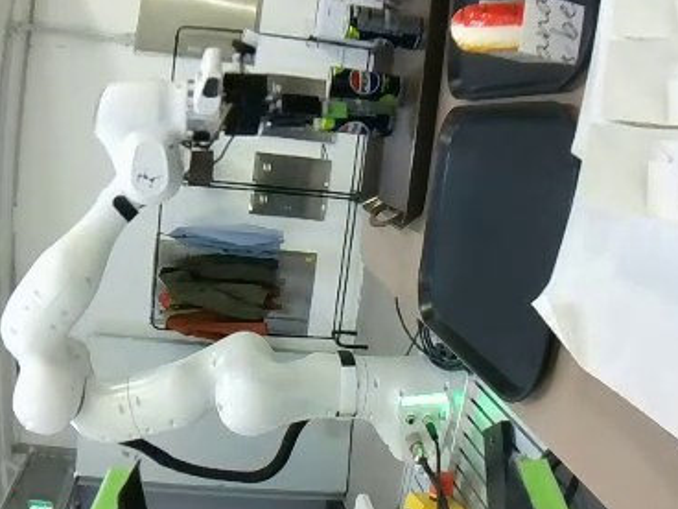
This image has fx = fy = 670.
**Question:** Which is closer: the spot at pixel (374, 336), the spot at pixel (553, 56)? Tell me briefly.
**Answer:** Should be the spot at pixel (553, 56).

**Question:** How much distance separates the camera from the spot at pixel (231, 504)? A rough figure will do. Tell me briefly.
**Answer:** Around 4.7 m.

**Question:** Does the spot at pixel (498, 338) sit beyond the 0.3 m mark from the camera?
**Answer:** Yep

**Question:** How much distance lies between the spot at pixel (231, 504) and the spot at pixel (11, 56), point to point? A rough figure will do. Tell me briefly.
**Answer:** About 3.5 m.

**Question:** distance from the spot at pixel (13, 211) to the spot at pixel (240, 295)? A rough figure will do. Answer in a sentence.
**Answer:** My estimate is 1.6 m.

